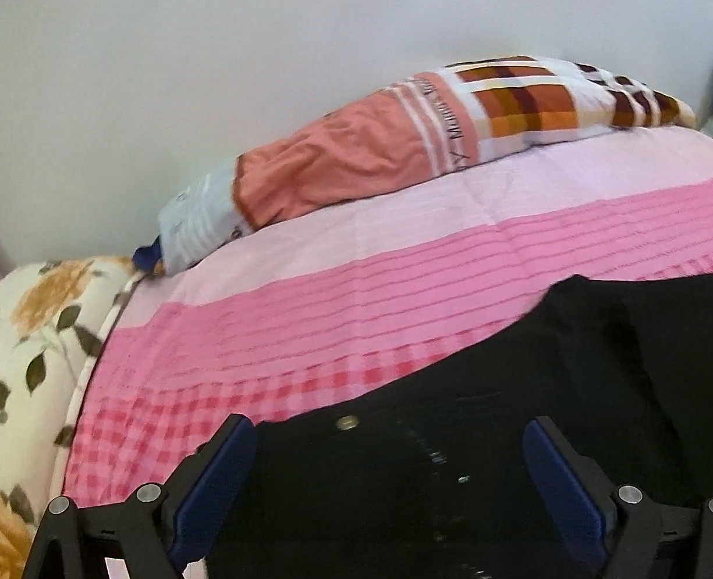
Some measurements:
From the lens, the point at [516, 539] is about 14 cm away.
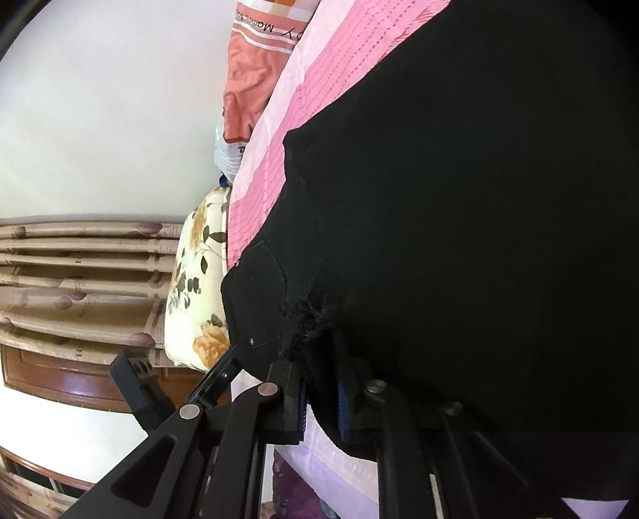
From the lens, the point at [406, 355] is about 11 cm away.
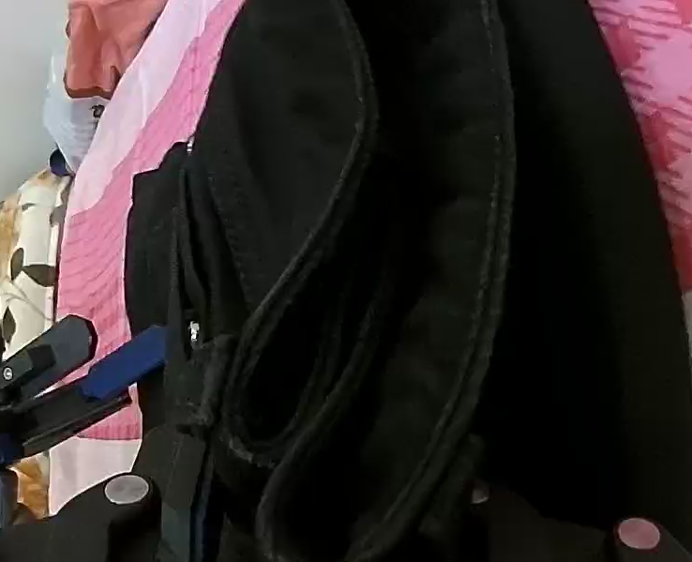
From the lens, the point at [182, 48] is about 45 cm away.
